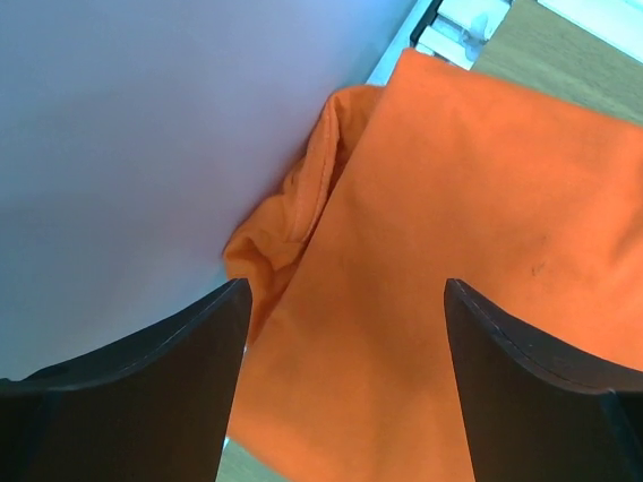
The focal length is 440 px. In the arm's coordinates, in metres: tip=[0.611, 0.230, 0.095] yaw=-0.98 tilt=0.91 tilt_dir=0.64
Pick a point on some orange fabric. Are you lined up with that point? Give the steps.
Orange fabric: at (577, 216)
Where the gripper would land if it went straight down: (358, 280)
Gap right in the picture ≈ 0.095 m
Gap up in the picture ≈ 0.027 m
Picture right, in the arm's axes = (cos(yaw), sin(yaw)) = (cos(-0.98), sin(-0.98)) = (0.557, -0.830)
Picture up, in the arm's axes = (-sin(yaw), cos(yaw)) = (0.830, 0.557)
Move = gap right × picture right + gap up × picture up = 0.095 × (0.557, -0.830) + 0.027 × (0.830, 0.557) = (0.075, -0.064) m
Target = tip + move = (0.611, 0.230) + (0.075, -0.064) = (0.686, 0.166) m
Distance to move = √(0.075² + (-0.064)²) = 0.099 m
Lined up (within 0.02 m)? 0.099 ≥ 0.02, so no
